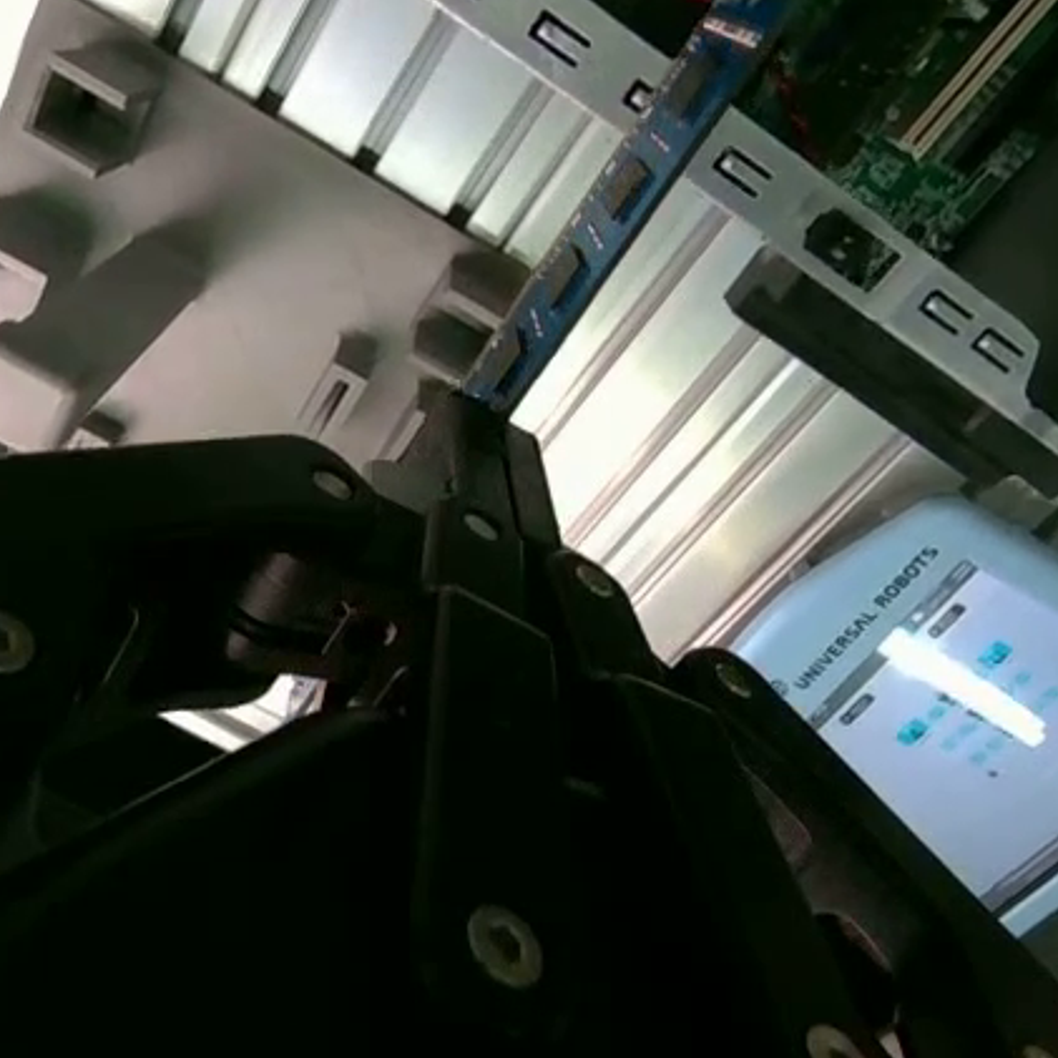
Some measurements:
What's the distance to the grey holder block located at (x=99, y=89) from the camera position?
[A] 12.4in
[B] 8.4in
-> A
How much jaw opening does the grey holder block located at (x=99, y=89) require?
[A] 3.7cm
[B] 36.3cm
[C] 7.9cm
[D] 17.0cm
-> A
